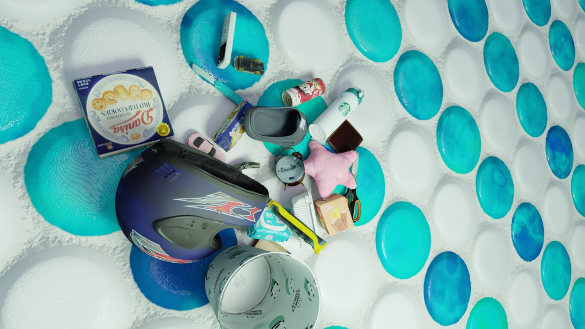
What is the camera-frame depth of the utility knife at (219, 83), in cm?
113.6
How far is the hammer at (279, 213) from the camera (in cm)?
110.0
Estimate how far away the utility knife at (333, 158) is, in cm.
131.4
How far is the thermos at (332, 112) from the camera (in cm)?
129.2
